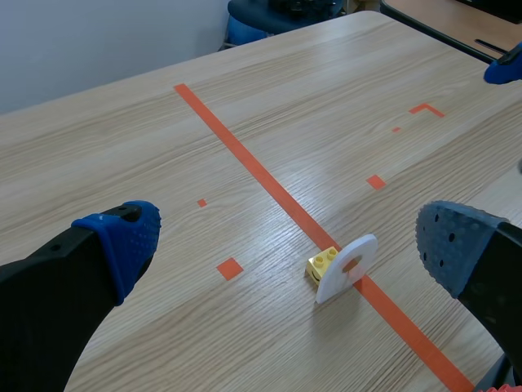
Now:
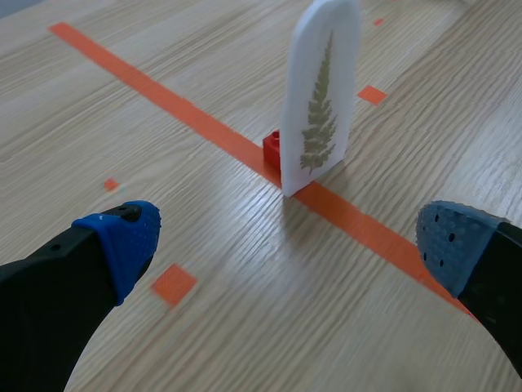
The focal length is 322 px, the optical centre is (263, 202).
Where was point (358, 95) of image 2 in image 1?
[366, 180]
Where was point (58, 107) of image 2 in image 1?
[175, 145]
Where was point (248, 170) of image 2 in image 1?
[285, 213]
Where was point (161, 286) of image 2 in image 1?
[223, 268]
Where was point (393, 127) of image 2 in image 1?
[383, 207]
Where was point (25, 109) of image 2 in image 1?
[156, 142]
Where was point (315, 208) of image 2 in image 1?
[319, 246]
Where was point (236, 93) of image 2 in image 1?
[288, 161]
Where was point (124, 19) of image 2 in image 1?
[224, 89]
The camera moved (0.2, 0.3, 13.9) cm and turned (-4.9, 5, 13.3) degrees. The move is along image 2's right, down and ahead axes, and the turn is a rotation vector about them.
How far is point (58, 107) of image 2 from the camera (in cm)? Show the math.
Same point in image 1: (175, 145)
Lens distortion: small
Corrected for the turn = (175, 145) rotated by (4.9, -5, -13.3) degrees = (128, 141)
Disparity in x = 128 - 58 = 70 px
Pixels from centre = 128 - 263 = -135 px
Depth = (focal length × move right - pixels from centre × move ahead) / disparity = (322 × 0.2 - (-135) × 13.9) / 70 = (64.4 - (-1876.5)) / 70 = 1940.9 / 70 = 27.7 cm
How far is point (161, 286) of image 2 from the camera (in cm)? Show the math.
Same point in image 1: (223, 268)
Lens distortion: small
Corrected for the turn = (223, 268) rotated by (4.9, -5, -13.3) degrees = (208, 251)
Disparity in x = 208 - 161 = 47 px
Pixels from centre = 208 - 263 = -55 px
Depth = (focal length × move right - pixels from centre × move ahead) / disparity = (322 × 0.2 - (-55) × 13.9) / 47 = (64.4 - (-764.5)) / 47 = 828.9 / 47 = 17.6 cm
